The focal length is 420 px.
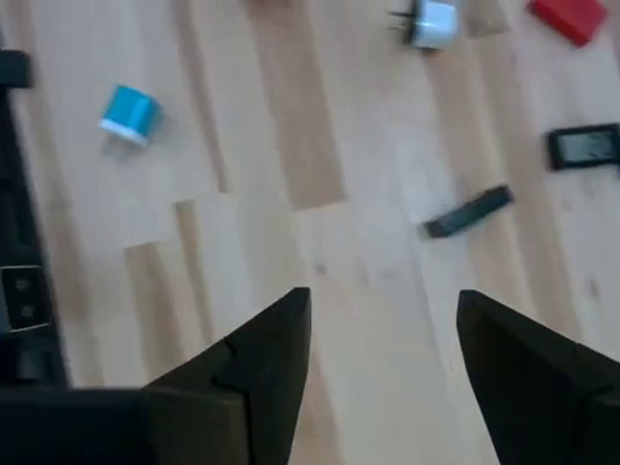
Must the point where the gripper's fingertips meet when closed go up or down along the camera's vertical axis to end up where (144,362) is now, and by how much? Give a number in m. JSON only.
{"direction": "down", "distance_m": 0.079}

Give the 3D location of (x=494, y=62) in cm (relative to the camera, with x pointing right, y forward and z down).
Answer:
(15.9, 34.7, -14.6)

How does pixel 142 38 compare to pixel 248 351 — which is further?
pixel 142 38

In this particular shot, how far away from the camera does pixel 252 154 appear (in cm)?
33.9

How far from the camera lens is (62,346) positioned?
1.070 feet

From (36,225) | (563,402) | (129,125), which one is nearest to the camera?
(563,402)

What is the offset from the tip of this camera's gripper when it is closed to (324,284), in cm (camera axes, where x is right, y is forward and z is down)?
(-0.8, 22.5, 2.2)

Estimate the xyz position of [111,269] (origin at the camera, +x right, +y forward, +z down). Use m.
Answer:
(-0.149, 0.331, 0.028)

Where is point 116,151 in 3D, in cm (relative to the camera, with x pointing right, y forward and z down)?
(-14.8, 33.7, -6.2)

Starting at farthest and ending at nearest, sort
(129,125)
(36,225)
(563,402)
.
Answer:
(36,225) → (129,125) → (563,402)

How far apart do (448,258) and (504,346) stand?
27.0 centimetres

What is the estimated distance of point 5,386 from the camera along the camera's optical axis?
317 millimetres

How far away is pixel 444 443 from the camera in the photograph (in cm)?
32.7

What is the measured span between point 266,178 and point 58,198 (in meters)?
0.16

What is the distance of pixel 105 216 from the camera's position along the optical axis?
33.4 centimetres

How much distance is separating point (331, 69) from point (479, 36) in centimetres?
13.3

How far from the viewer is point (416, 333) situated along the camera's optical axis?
0.33 m

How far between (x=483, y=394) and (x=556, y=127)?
33.7 cm

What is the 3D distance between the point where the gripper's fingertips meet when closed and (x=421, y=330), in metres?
0.24

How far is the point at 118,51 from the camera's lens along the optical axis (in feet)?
1.12

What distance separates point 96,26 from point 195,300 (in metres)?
0.23

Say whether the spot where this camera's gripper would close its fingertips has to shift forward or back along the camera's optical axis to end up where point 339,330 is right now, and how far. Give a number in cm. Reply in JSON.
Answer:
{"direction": "forward", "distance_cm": 22.3}

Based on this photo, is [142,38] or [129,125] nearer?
[129,125]

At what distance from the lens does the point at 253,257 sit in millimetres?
333

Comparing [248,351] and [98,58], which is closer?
[248,351]

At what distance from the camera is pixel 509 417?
0.248 ft

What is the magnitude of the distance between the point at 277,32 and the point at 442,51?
13.9 centimetres
